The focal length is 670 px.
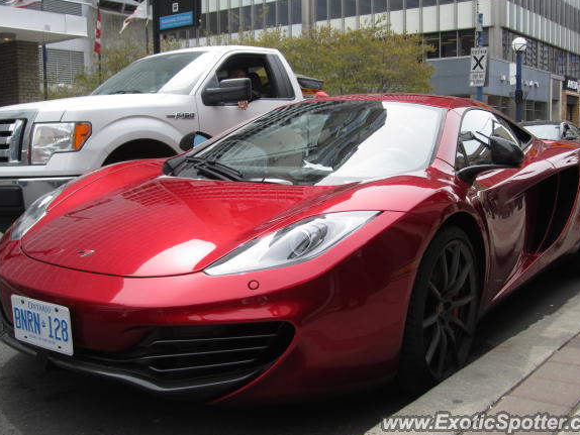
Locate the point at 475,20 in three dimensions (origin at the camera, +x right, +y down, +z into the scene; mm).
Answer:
(10833, -11511, 38899)

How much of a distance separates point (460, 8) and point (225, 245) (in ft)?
132

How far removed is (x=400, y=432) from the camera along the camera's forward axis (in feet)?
7.01

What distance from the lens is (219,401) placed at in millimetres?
2293

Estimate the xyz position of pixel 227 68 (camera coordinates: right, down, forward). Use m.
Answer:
(-0.62, -1.49, 6.67)

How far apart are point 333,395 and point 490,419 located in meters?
0.53

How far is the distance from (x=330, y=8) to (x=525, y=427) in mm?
43194

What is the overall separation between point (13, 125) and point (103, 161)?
0.79 metres

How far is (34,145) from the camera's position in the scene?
17.7 feet

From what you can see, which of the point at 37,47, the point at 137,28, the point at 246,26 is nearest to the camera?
the point at 37,47

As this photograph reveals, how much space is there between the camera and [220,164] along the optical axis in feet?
11.3

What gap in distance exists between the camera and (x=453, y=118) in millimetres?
3465

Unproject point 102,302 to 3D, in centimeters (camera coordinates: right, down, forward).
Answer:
(-62, 28, 226)

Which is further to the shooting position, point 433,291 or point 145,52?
point 145,52

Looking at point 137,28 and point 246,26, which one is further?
point 246,26

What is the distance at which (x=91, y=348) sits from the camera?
2318 millimetres

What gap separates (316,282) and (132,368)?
0.69m

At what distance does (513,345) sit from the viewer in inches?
120

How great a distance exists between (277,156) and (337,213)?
39.2 inches

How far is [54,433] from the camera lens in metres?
2.46

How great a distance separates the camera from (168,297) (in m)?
2.22

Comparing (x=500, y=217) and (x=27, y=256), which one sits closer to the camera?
(x=27, y=256)

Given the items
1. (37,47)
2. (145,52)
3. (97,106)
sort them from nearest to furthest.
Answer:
1. (97,106)
2. (37,47)
3. (145,52)
